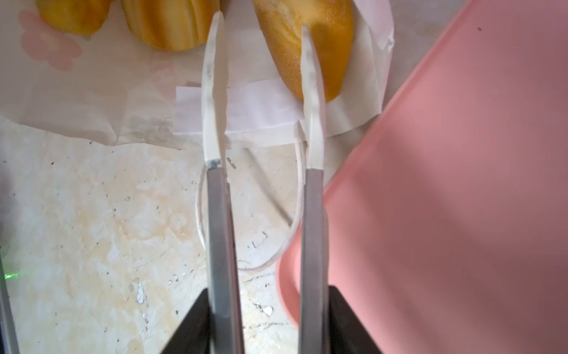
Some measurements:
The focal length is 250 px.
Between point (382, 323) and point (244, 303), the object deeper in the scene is point (244, 303).
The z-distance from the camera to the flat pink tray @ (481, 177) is 15.4 centimetres.
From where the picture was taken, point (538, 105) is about 15.2 centimetres away.
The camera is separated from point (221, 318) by 7.2 centimetres.
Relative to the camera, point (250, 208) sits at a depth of 19.5 centimetres.
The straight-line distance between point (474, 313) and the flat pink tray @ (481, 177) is 7.0 centimetres.
